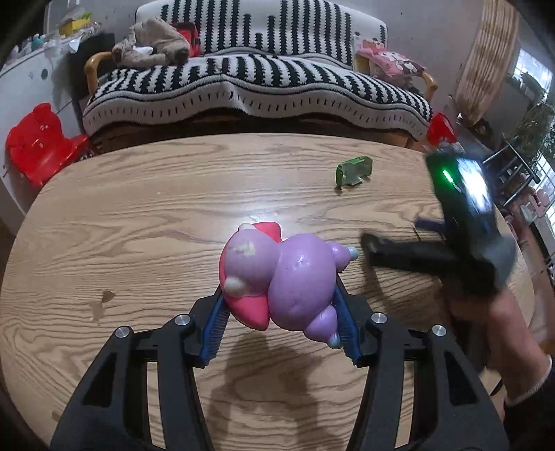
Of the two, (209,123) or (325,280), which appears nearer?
(325,280)

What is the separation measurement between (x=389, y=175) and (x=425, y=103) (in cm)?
90.9

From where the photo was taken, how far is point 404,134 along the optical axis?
0.858m

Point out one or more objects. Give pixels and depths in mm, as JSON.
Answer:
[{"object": "wooden table", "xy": [139, 215], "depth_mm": 225}]

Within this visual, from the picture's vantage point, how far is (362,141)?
40.1 centimetres

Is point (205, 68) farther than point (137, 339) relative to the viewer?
Yes

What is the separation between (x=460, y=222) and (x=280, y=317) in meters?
0.143

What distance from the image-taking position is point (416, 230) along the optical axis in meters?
0.266

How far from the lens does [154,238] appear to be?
0.690 ft

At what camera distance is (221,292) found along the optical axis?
0.323 feet

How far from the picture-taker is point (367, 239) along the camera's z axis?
0.238m

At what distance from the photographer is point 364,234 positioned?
250 millimetres

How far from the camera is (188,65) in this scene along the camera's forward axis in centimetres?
59.9

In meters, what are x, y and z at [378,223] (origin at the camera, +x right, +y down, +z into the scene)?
(0.133, -0.002, 0.264)

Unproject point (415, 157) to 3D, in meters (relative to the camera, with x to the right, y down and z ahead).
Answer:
(0.321, -0.158, 0.410)

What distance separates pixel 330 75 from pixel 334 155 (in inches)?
23.68

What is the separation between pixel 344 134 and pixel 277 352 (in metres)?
0.884
